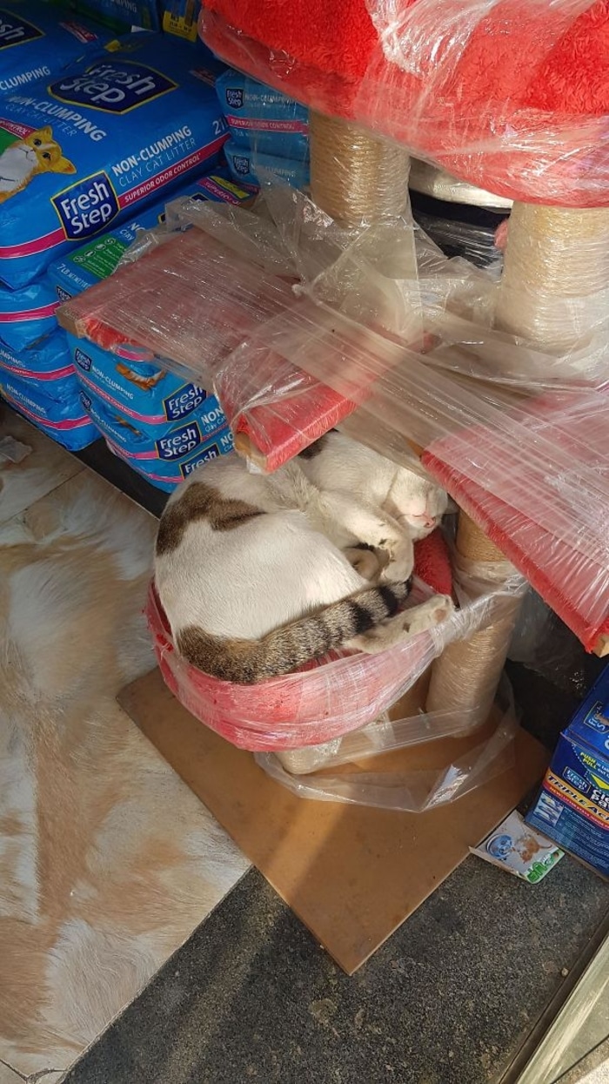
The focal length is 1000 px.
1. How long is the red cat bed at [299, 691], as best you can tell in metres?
0.35 metres
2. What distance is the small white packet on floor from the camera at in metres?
1.33 metres
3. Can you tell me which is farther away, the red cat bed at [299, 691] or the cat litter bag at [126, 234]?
the cat litter bag
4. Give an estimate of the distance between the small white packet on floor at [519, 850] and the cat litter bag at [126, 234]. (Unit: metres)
1.00 metres
